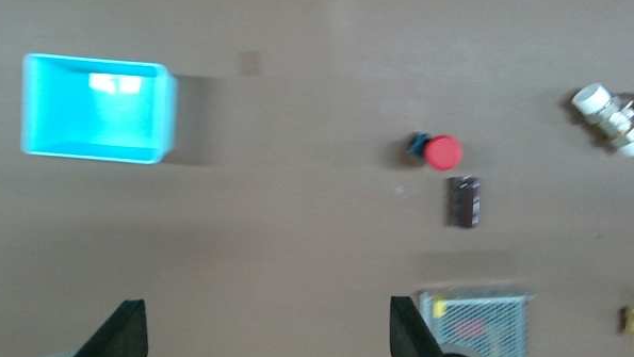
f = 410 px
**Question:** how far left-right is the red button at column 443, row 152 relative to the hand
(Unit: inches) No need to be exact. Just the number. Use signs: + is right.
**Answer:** 7

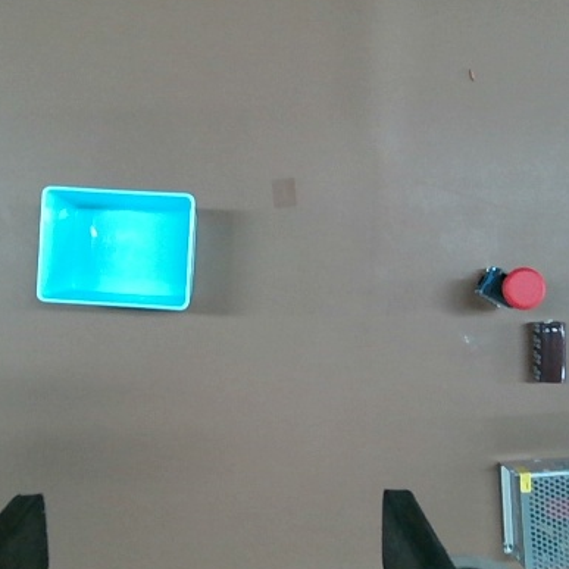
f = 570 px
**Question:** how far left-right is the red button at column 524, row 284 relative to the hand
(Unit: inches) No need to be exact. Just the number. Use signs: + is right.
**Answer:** 10

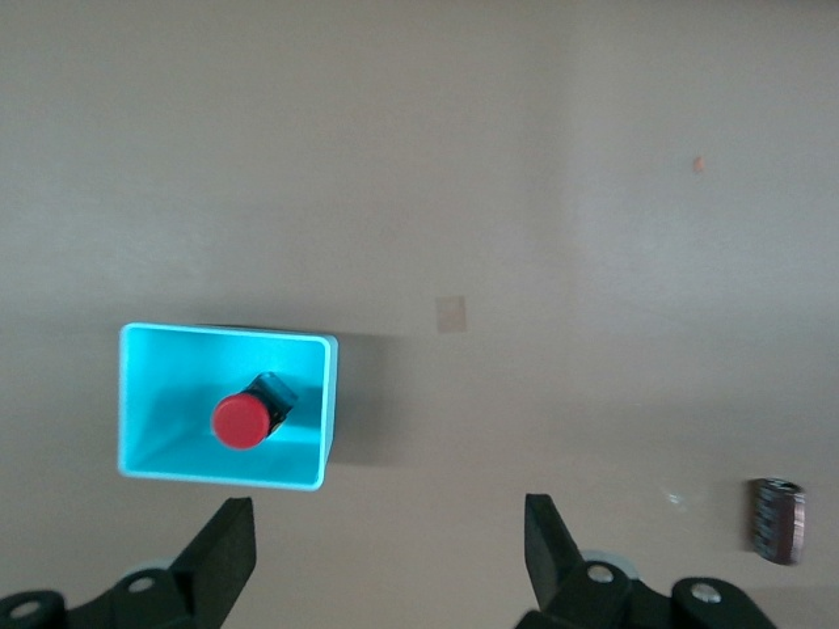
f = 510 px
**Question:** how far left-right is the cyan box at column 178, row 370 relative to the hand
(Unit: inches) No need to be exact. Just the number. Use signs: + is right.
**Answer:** -7

